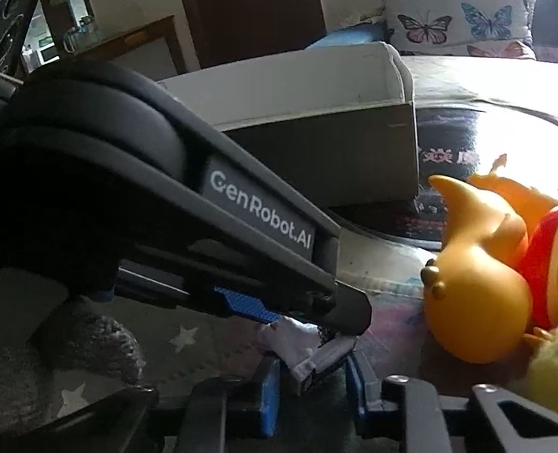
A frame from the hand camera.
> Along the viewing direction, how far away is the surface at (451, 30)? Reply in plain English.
Roughly 51.5 inches from the viewpoint.
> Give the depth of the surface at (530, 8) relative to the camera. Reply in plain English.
That's 47.4 inches.
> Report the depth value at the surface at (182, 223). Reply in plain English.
The surface at (182, 223) sits about 2.6 inches away.
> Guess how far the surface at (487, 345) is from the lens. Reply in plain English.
Close to 4.9 inches.
